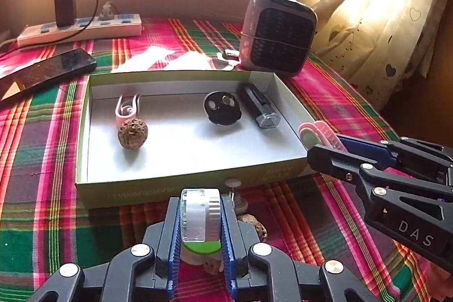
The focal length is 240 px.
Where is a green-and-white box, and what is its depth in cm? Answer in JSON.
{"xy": [185, 152], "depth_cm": 22.7}
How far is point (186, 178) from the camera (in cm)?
16.8
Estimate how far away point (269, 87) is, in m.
0.32
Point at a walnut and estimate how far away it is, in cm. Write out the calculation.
Location: (134, 131)
Endpoints: (121, 145), (144, 122)
Span in pixels = √((144 − 121)² + (145 − 122)²) = 33 px
Actual span ≈ 2.9 cm
Distance = focal length × actual span / span in pixels = 240 × 2.9 / 33 = 21.1 cm
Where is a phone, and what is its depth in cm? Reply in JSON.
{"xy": [38, 76], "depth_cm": 26.3}
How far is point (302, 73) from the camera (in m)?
0.42
